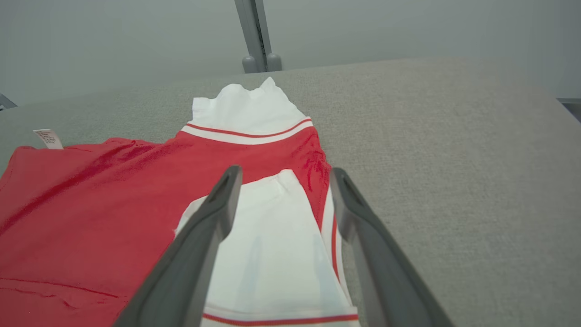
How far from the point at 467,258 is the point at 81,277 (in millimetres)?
322

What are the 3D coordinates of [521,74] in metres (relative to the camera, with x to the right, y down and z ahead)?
(0.319, -0.122, 0.295)

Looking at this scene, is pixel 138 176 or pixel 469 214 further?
pixel 138 176

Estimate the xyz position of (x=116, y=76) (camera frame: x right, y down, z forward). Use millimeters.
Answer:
(-541, -273, 674)

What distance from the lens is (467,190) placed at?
20.0cm

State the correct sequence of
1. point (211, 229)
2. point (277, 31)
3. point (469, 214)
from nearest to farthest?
point (211, 229) → point (469, 214) → point (277, 31)

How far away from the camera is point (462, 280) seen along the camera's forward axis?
162mm

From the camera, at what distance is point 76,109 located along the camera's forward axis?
361 mm

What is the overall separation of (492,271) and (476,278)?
0.014 meters

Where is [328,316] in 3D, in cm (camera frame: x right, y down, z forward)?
(2.5, 10.2, 14.9)

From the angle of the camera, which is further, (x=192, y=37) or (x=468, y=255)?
(x=192, y=37)

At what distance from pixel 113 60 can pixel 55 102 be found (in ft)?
1.019

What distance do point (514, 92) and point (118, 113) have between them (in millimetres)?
547

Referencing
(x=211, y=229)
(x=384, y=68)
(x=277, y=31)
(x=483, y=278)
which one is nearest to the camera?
(x=211, y=229)

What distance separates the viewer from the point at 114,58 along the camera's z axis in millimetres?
625

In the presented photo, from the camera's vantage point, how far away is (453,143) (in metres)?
0.231

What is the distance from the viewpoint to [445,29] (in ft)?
1.751

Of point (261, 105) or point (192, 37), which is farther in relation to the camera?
point (192, 37)

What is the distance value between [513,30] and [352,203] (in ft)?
2.503

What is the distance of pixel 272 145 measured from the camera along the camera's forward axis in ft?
0.801

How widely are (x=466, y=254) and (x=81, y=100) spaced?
584 millimetres

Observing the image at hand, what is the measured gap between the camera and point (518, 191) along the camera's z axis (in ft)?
0.641

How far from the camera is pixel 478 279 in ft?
0.530
